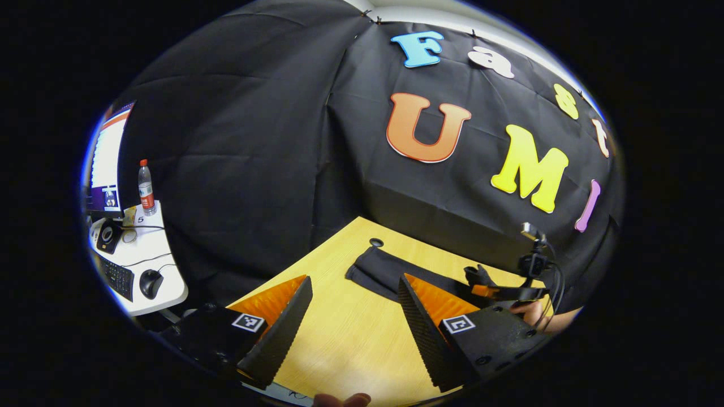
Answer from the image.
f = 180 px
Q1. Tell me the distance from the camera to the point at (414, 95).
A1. around 57.8 cm

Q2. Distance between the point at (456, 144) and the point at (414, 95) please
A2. around 28.8 cm

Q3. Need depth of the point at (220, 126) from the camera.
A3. around 42.5 cm

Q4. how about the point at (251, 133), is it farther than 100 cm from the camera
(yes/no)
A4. no

